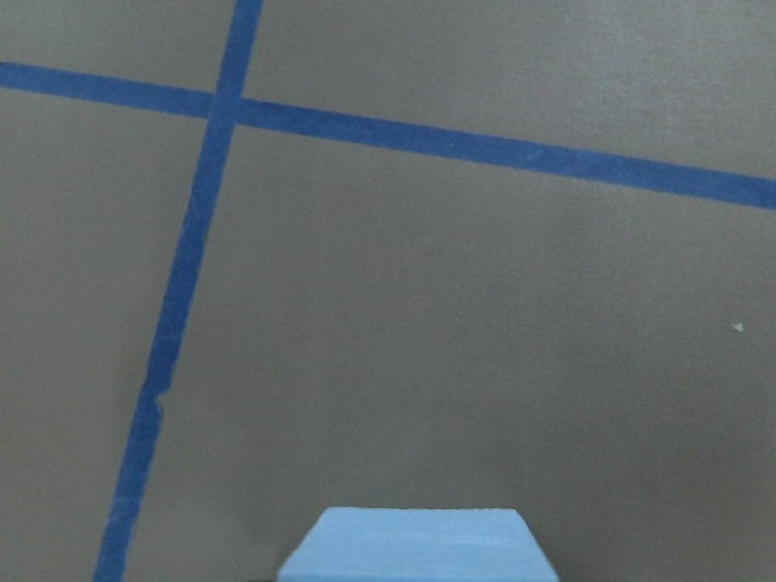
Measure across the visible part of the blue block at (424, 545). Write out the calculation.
Real size ≈ 6.1 cm
Opposite edges: (301, 545), (536, 545)
Apparent size = 536 - 301 = 235 px
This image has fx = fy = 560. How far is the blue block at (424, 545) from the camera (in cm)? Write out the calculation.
Distance = focal length * real size / apparent size = 560 * 6.1 / 235 = 14.5 cm
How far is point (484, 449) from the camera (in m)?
0.176
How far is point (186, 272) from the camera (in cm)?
19.2
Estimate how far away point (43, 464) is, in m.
0.187
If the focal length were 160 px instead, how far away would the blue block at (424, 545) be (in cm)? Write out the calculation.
Distance = focal length * real size / apparent size = 160 * 6.1 / 235 = 4.2 cm
